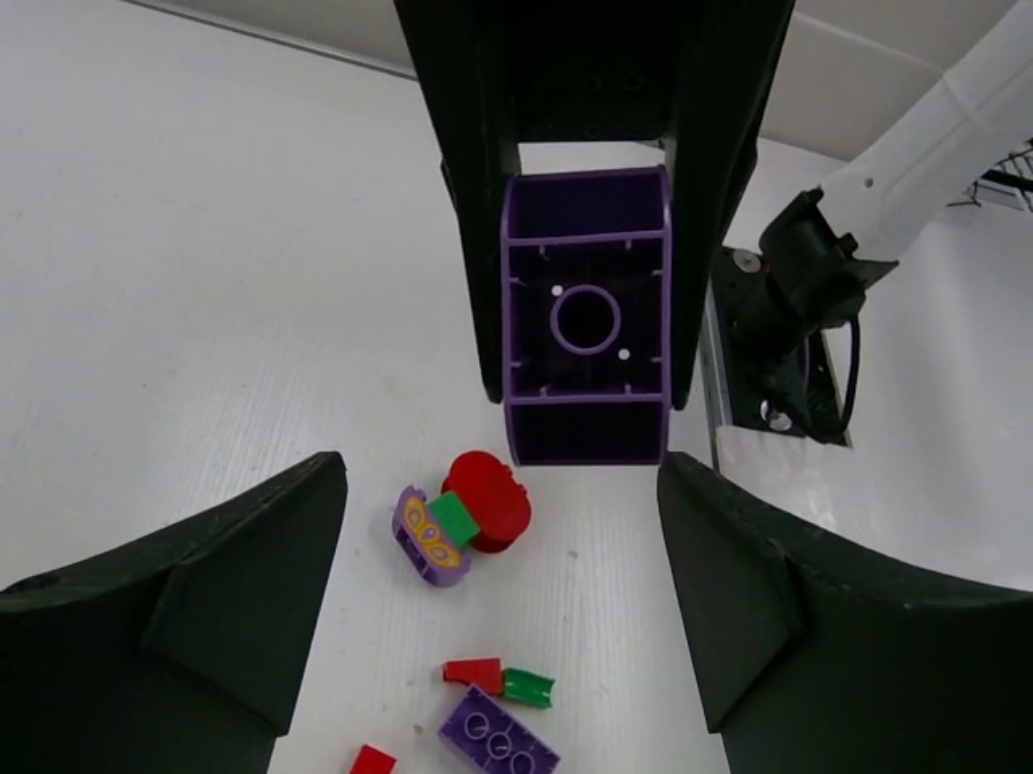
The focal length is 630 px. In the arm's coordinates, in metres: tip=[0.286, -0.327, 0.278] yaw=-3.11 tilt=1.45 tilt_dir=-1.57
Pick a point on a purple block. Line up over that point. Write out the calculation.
Purple block: at (436, 557)
Where the gripper would land: (496, 464)
Error right in the picture ≈ 0.014 m (measured parallel to the ground, though from here the point appears left of the landing spot)
Error up in the picture ≈ 0.051 m (measured parallel to the ground, though from here the point appears below the landing spot)
Picture right, in the arm's axes = (cos(yaw), sin(yaw)) = (cos(-3.11), sin(-3.11)) = (-1.000, -0.032)
Picture up, in the arm's axes = (-sin(yaw), cos(yaw)) = (0.032, -1.000)
Move = error right · picture right + error up · picture up = 0.014 · (-1.000, -0.032) + 0.051 · (0.032, -1.000) = (-0.012, -0.051) m
Target = tip + move = (0.286, -0.327) + (-0.012, -0.051) = (0.274, -0.378) m
Length of the move = √((-0.012)² + (-0.051)²) = 0.052 m
Lined up before moving (within 0.02 m)? 0.052 ≥ 0.02, so no
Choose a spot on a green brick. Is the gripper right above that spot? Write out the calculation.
Green brick: at (449, 511)
Where the gripper would land: (496, 464)
Error right in the picture ≈ 0.019 m (measured parallel to the ground, though from here the point appears left of the landing spot)
Error up in the picture ≈ 0.078 m (measured parallel to the ground, though from here the point appears below the landing spot)
Picture right, in the arm's axes = (cos(yaw), sin(yaw)) = (cos(-3.11), sin(-3.11)) = (-1.000, -0.032)
Picture up, in the arm's axes = (-sin(yaw), cos(yaw)) = (0.032, -1.000)
Move = error right · picture right + error up · picture up = 0.019 · (-1.000, -0.032) + 0.078 · (0.032, -1.000) = (-0.017, -0.079) m
Target = tip + move = (0.286, -0.327) + (-0.017, -0.079) = (0.269, -0.406) m
Length of the move = √((-0.017)² + (-0.079)²) = 0.081 m
Lined up (within 0.02 m)? 0.081 ≥ 0.02, so no
